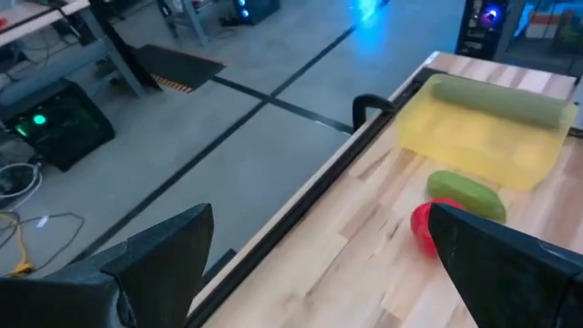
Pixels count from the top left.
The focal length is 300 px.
[request] If one arm comes in from the left edge of the photo and another from the right, which arm is farther from the green cucumber, right or left?
[reply] left
[request] Panning which way, right or left, would be sensible if you want the green cucumber centred in the shot?
[reply] right
[request] If you faced the camera, which of your ears, left or right, would be nearer to the glossy red pepper at pixel [420, 217]?
[reply] left
